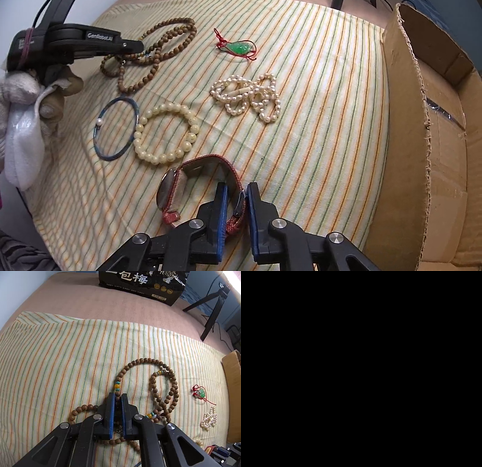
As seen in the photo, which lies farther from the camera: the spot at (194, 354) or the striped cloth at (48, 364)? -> spot at (194, 354)
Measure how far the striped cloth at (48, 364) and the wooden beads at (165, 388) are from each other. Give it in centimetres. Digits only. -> 16.2
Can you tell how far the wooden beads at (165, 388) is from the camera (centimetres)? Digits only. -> 13.7
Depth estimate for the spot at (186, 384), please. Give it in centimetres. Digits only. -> 14.7
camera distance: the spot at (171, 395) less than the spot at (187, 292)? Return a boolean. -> True
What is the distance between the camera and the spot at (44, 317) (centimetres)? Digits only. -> 14.1
